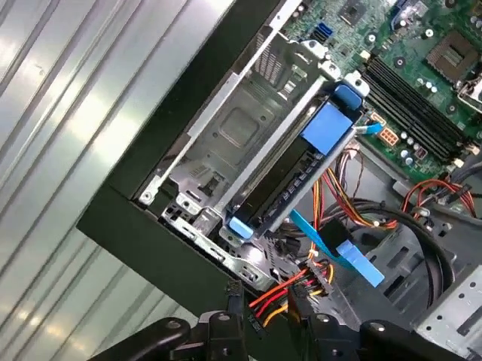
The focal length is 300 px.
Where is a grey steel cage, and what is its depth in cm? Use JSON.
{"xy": [233, 136], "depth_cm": 33.7}
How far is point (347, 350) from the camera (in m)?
0.085
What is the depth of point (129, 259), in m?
0.182
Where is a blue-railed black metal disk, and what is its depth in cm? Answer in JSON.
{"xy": [288, 180], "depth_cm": 19.3}
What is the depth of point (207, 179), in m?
0.266
